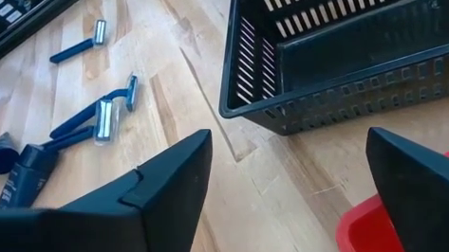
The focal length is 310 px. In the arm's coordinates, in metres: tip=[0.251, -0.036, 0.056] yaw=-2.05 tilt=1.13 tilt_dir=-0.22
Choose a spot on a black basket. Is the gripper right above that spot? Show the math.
Black basket: pixel (408, 19)
Going straight down, the gripper lands at: (353, 209)
Gap right in the image ≈ 0.060 m
Gap up in the image ≈ 0.118 m
Image right, in the arm's axes = (cos(yaw), sin(yaw)) = (cos(-2.05), sin(-2.05)) = (-0.461, -0.887)
Image up, in the arm's axes = (-sin(yaw), cos(yaw)) = (0.887, -0.461)
Move = gap right * image right + gap up * image up = 0.060 * (-0.461, -0.887) + 0.118 * (0.887, -0.461) = (0.077, -0.108) m
New position = tip + move = (0.251, -0.036) + (0.077, -0.108) = (0.328, -0.144) m
Distance to move = sqrt(0.077^2 + (-0.108)^2) = 0.133 m
Lined up (within 0.02 m)? 0.133 >= 0.02, so no
